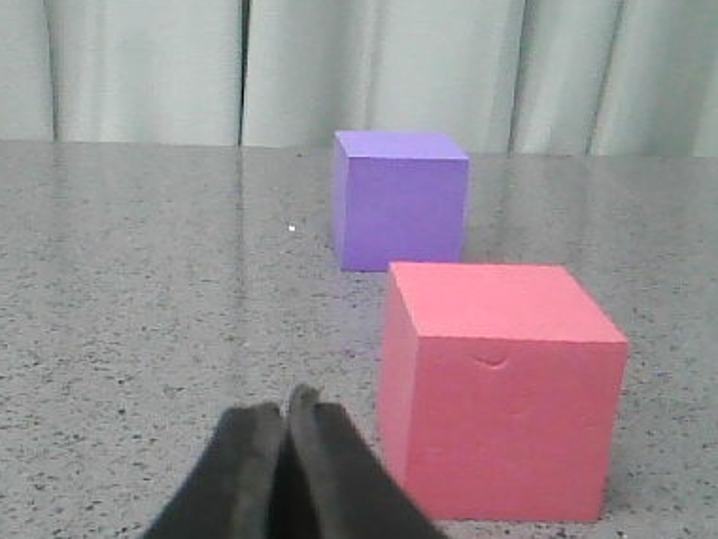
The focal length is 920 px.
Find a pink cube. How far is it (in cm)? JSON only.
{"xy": [503, 358], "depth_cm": 25.8}
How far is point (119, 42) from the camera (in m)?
0.697
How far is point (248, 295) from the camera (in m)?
0.436
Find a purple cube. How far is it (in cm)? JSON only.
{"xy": [399, 180], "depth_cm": 45.5}
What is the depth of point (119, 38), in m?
0.697
